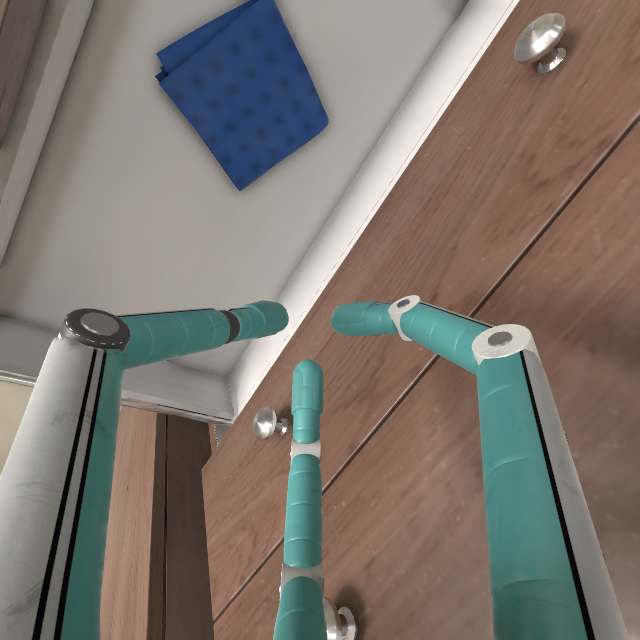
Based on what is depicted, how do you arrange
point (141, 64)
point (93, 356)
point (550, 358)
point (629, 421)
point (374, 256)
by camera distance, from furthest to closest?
1. point (141, 64)
2. point (374, 256)
3. point (550, 358)
4. point (629, 421)
5. point (93, 356)

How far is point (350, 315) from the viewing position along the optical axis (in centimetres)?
15.9

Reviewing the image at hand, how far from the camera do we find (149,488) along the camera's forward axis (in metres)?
0.543

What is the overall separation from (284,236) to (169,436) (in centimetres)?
39.1

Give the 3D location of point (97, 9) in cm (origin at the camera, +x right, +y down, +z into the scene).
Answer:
(-22.8, -31.8, 37.3)

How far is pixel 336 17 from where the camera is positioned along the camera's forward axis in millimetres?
442

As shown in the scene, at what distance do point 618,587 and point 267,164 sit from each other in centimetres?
50.6

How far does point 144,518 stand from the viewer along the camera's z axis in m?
0.516

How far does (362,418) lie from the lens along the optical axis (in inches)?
12.16

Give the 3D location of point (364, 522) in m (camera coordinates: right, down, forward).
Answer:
(0.033, 0.150, 0.271)

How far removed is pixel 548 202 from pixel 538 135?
0.063m

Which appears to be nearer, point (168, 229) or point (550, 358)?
point (550, 358)

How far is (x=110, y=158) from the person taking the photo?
0.441 metres

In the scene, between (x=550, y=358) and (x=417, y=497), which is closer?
(x=550, y=358)

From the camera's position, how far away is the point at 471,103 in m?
0.339

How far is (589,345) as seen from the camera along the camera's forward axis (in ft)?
0.643

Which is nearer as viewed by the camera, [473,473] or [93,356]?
[93,356]

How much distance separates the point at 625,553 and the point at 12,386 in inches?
44.61

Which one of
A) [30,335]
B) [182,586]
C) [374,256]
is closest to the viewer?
[374,256]

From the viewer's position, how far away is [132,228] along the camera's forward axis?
48.9 centimetres

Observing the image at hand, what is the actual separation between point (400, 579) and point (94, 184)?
51.6 cm

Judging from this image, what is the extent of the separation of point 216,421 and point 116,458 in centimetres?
36.7

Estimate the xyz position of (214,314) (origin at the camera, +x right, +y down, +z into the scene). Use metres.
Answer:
(-0.036, -0.002, 0.125)
